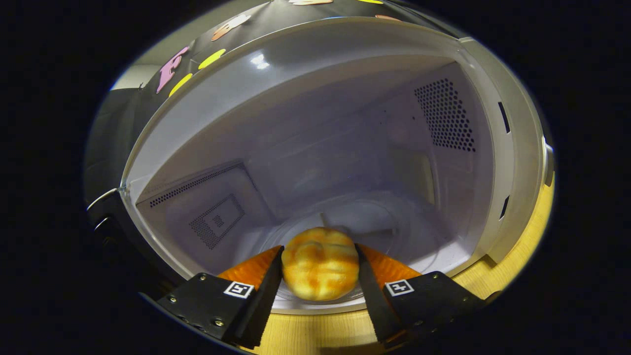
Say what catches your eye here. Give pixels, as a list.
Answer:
- light wooden table (315, 335)
- open white microwave (315, 54)
- round golden bread roll (320, 264)
- glass turntable (374, 222)
- microwave door (106, 197)

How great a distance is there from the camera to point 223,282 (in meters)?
0.06

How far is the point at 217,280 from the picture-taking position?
5.6cm

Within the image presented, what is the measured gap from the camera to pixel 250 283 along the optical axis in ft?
0.22

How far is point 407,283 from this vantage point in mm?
56

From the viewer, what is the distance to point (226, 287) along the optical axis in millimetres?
52

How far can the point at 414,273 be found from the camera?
6.7 cm
